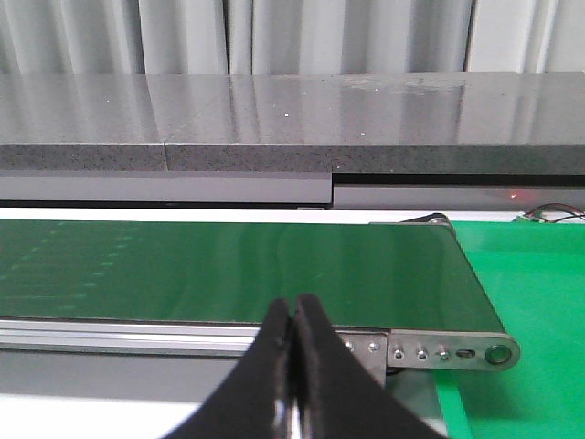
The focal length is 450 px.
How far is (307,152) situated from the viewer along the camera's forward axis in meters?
0.580

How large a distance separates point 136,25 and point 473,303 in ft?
3.711

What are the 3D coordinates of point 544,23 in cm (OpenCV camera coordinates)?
(60.5, -44.0, 107.8)

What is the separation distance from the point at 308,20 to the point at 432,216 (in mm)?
866

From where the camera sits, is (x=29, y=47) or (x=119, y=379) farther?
(x=29, y=47)

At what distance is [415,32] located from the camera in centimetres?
112.9

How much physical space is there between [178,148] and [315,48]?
0.704 meters

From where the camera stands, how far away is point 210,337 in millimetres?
302

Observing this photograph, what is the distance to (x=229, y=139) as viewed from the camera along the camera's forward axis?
0.602 m

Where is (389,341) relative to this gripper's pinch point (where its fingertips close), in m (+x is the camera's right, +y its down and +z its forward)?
(0.062, 0.054, 0.174)

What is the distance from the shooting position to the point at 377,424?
6.3cm

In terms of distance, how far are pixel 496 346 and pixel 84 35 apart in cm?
122.4

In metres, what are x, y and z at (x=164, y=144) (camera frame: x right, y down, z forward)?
(-0.163, -0.083, 0.585)

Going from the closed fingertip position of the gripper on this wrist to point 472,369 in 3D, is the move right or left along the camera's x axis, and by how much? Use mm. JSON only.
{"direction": "right", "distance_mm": 114}

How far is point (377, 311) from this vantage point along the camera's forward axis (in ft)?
1.014

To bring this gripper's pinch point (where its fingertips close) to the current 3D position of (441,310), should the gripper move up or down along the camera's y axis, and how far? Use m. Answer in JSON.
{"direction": "down", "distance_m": 0.037}

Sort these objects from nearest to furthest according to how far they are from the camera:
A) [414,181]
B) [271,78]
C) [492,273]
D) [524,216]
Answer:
[492,273], [524,216], [414,181], [271,78]

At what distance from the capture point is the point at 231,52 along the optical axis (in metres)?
1.164

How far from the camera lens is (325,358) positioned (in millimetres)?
83

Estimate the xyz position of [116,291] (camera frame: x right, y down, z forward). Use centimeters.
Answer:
(-12.9, 6.1, 33.7)

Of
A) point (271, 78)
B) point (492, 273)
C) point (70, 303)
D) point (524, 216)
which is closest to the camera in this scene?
point (70, 303)

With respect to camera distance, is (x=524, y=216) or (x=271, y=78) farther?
(x=271, y=78)

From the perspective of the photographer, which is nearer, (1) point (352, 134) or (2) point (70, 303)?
(2) point (70, 303)

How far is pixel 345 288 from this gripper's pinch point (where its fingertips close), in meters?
0.222

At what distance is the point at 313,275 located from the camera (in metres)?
0.350

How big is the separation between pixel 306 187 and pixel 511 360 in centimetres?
37.2

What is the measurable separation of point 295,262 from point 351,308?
0.238 ft
